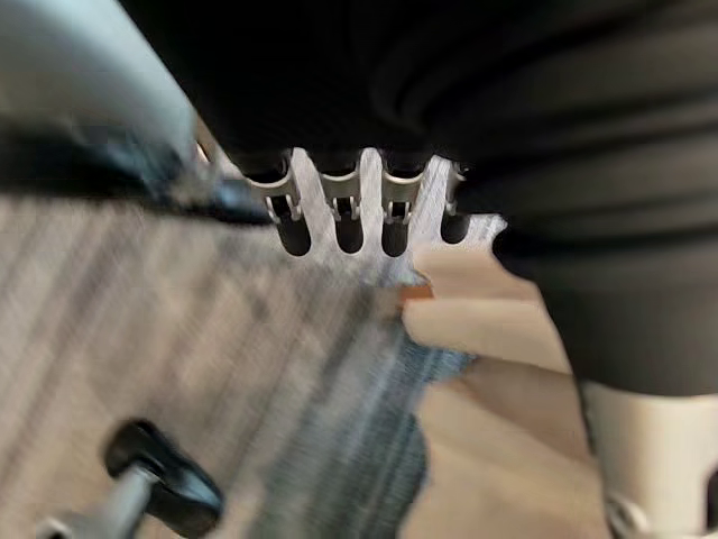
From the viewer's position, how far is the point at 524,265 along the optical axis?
69 millimetres

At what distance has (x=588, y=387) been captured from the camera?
3.07 inches

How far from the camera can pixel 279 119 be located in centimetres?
7.5

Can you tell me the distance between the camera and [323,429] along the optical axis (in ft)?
1.95

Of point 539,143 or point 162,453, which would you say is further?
point 162,453

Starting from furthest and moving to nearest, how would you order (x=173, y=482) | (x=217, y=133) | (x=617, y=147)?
(x=173, y=482), (x=217, y=133), (x=617, y=147)

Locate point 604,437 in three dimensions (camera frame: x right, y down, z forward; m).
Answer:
(0.056, 0.037, 0.081)

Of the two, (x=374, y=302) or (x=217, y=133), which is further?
(x=374, y=302)

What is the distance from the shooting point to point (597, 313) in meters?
0.06

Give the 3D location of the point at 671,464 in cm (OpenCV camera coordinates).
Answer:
(6.6, 4.0, 7.4)

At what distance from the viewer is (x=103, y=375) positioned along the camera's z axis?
52.9cm

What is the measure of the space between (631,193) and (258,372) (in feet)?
1.95

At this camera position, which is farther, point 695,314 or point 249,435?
point 249,435

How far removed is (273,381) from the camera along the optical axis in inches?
22.81

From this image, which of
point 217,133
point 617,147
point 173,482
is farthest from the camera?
point 173,482

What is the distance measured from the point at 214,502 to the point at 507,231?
2.113 feet

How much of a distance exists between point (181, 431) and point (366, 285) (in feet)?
1.26

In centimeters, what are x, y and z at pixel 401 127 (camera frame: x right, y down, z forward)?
(0.7, -3.3, 7.3)

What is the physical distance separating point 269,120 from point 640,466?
0.11 meters

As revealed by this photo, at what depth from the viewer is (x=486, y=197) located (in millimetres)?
64

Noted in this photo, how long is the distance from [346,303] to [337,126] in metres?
0.53

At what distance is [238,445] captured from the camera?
0.56 meters
